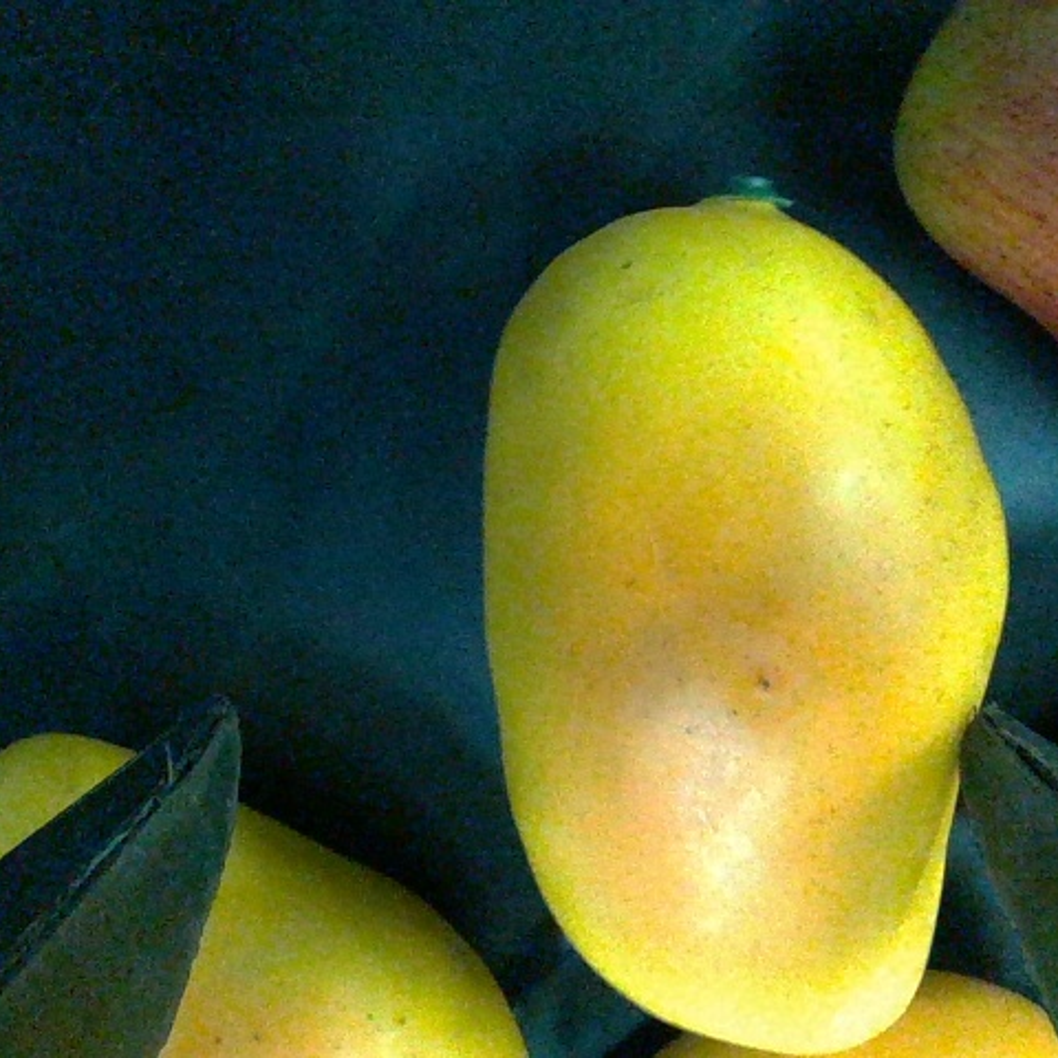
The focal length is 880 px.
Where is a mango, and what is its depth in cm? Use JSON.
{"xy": [743, 530], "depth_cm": 8.8}
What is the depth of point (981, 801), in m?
0.09
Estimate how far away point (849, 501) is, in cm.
8.8
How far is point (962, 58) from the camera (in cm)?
8.9
